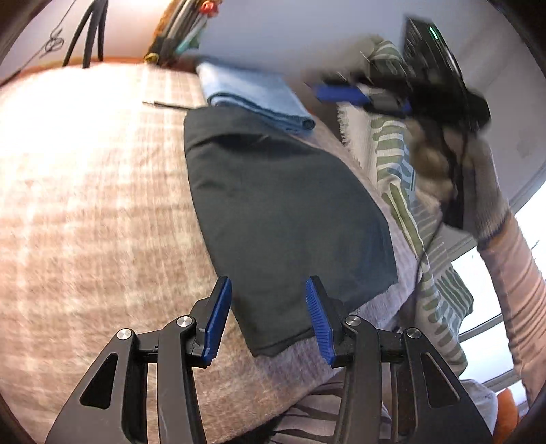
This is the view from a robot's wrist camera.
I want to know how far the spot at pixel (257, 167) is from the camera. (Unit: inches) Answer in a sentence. The spot at pixel (257, 167) sits about 8.4 inches away.
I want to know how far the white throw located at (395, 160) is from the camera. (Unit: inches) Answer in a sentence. The white throw located at (395, 160) sits about 18.9 inches away.
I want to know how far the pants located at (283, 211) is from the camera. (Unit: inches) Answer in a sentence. The pants located at (283, 211) sits about 7.8 inches away.
